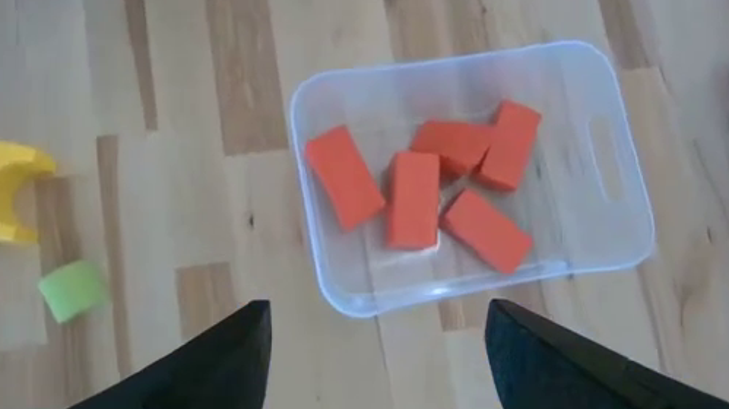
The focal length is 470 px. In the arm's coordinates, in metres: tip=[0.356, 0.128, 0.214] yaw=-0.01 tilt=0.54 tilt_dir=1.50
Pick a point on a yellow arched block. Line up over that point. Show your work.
Yellow arched block: pixel (16, 162)
Where the gripper would land: (339, 326)
Gap right in the picture ≈ -0.207 m
Gap up in the picture ≈ 0.099 m
Picture right, in the arm's axes = (cos(yaw), sin(yaw)) = (cos(-0.01), sin(-0.01)) = (1.000, -0.010)
Picture up, in the arm's axes = (-sin(yaw), cos(yaw)) = (0.010, 1.000)
Move = gap right × picture right + gap up × picture up = -0.207 × (1.000, -0.010) + 0.099 × (0.010, 1.000) = (-0.206, 0.101) m
Goal = tip + move = (0.356, 0.128) + (-0.206, 0.101) = (0.150, 0.229) m
Length of the move = √((-0.206)² + 0.101²) = 0.229 m
Lined up before the move (within 0.02 m)? 0.229 ≥ 0.02, so no
